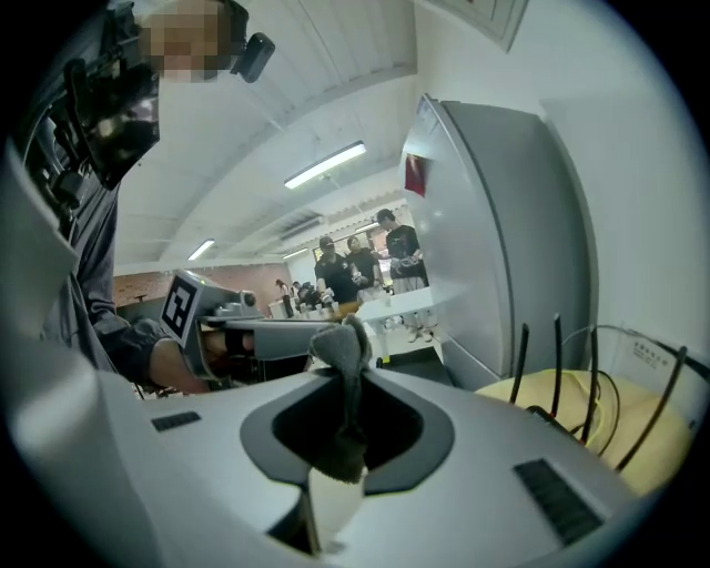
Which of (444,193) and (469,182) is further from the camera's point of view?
(444,193)

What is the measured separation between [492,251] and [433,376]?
71.5cm

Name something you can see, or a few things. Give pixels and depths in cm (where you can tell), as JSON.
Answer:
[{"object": "grey cloth", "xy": [342, 342], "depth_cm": 10.0}, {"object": "antennas", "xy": [521, 363]}]

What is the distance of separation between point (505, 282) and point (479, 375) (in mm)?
370

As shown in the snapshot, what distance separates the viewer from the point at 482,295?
406 mm

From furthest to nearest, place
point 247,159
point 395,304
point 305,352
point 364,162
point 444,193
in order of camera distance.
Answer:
point 364,162 > point 247,159 > point 395,304 > point 444,193 > point 305,352

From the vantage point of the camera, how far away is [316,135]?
1.851 meters

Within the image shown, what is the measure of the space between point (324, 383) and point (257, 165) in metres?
2.938

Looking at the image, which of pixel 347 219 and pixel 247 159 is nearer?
pixel 247 159

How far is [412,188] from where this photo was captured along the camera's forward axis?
0.599 metres

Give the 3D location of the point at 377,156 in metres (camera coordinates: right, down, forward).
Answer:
(0.445, -2.395, 2.723)

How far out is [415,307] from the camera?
3.418ft

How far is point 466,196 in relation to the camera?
353 millimetres

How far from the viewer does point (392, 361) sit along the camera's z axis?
103.9 cm

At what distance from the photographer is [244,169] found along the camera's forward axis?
6.197 feet

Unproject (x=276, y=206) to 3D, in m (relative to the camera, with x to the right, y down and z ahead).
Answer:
(-1.709, -1.665, 3.294)

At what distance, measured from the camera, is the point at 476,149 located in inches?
11.96

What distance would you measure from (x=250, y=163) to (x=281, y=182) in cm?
75.9
